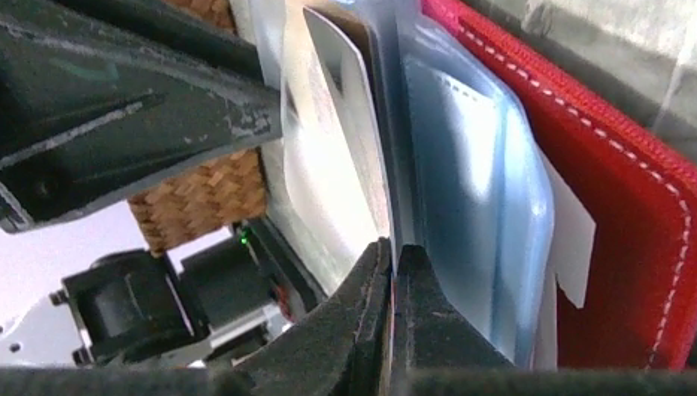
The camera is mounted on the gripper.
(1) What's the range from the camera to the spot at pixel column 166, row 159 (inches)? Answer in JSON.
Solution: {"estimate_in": 7.9}
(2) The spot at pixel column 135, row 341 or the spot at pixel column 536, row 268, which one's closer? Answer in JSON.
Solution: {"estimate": "spot at pixel column 536, row 268"}
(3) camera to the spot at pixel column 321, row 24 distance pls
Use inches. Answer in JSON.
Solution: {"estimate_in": 5.7}
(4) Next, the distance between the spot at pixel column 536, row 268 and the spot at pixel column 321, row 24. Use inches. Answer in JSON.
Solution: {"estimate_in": 2.9}
